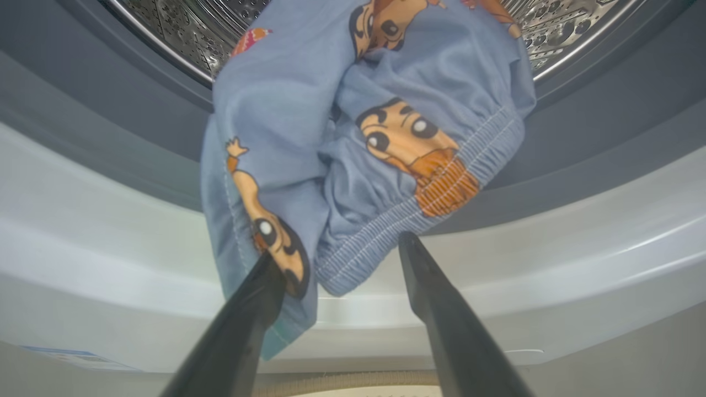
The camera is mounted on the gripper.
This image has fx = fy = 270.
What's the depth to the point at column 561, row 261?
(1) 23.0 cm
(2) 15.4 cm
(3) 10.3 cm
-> (2)
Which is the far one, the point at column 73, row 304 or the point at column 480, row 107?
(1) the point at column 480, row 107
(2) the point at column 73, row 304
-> (2)
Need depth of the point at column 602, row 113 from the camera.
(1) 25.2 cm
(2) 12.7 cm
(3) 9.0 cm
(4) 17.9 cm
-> (2)
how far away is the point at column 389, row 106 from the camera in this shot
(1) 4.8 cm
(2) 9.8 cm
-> (2)
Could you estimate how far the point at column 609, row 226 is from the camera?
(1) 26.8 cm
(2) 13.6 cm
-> (2)
